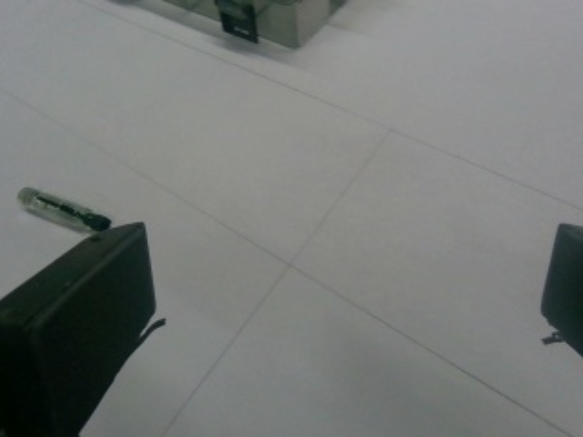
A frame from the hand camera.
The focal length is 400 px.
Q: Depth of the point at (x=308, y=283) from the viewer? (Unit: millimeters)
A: 173 millimetres
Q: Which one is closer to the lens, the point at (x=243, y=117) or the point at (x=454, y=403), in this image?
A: The point at (x=454, y=403)
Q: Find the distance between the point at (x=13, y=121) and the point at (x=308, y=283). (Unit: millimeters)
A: 211 millimetres
